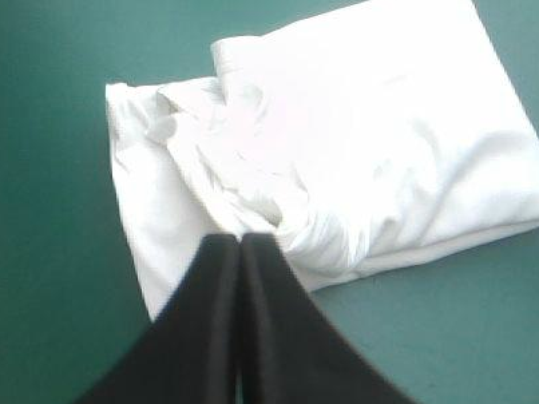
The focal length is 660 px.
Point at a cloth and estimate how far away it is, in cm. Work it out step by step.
Location: (360, 133)
Opposite edges: (121, 209), (516, 95)
Apparent size = sqrt((516 - 121)^2 + (209 - 95)^2) = 411 px
Actual size ≈ 26.9 cm
Depth = focal length * actual size / apparent size = 660 * 26.9 / 411 = 43.2 cm
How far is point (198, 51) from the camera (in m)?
0.47
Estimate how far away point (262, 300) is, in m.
0.09
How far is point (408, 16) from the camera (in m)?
0.47
